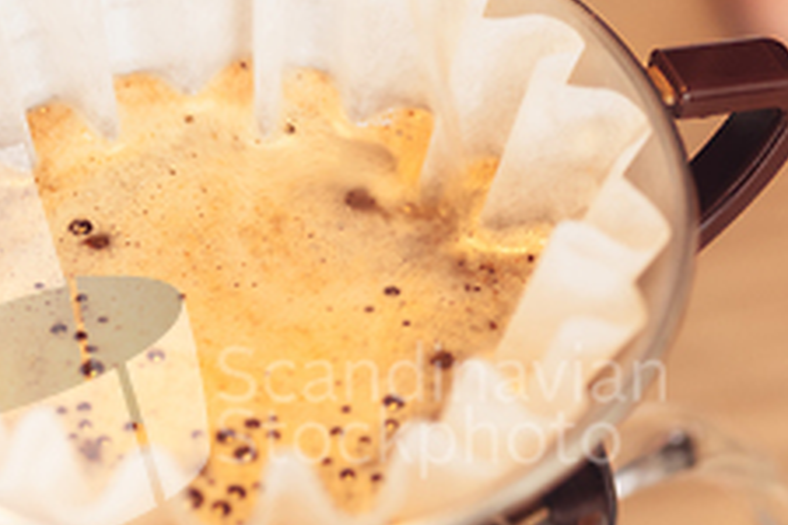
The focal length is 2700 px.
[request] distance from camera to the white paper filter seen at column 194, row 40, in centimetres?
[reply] Roughly 36.7 cm.
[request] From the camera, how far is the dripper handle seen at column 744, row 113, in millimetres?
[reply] Roughly 341 mm.
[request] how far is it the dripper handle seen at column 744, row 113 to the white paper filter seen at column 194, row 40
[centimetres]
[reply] Roughly 7.5 cm.
